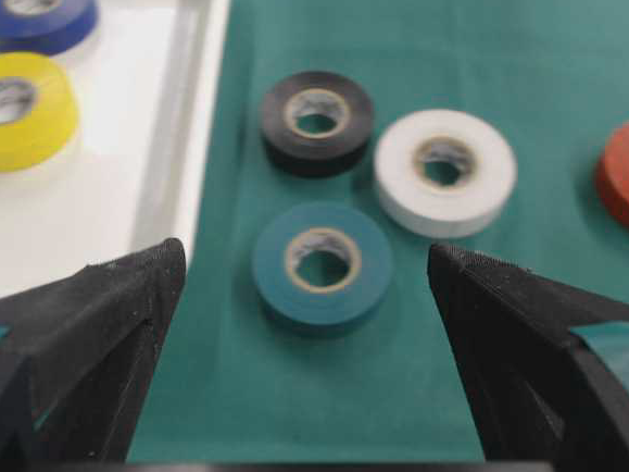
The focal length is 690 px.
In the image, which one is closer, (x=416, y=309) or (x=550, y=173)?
(x=416, y=309)

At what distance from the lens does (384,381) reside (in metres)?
0.338

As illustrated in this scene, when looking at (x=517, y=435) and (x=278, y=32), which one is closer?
(x=517, y=435)

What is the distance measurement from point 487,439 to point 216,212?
0.274 metres

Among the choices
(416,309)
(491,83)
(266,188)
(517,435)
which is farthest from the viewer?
(491,83)

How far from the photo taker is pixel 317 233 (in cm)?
35.9

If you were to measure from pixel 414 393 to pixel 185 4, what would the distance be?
0.984ft

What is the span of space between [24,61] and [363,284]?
0.797ft

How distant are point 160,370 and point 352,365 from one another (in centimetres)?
9.4

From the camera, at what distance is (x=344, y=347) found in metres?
0.346

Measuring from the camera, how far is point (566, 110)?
0.428 metres

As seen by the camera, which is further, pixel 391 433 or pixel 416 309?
pixel 416 309

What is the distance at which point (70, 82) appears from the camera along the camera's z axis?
0.429 m

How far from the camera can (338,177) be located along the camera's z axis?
400 mm

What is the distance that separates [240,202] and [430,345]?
130 millimetres

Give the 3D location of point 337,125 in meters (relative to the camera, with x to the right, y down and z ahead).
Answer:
(0.014, -0.067, 0.418)

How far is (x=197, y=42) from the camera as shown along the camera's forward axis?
43.2 centimetres

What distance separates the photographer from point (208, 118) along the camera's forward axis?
36.6cm

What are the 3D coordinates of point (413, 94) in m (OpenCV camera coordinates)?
(0.062, -0.088, 0.432)

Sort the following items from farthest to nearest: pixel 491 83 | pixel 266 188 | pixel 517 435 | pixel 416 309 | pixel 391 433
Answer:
pixel 491 83, pixel 266 188, pixel 416 309, pixel 391 433, pixel 517 435

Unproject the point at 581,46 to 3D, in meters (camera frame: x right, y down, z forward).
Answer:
(0.176, -0.125, 0.457)

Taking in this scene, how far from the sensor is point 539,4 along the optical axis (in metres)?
0.477
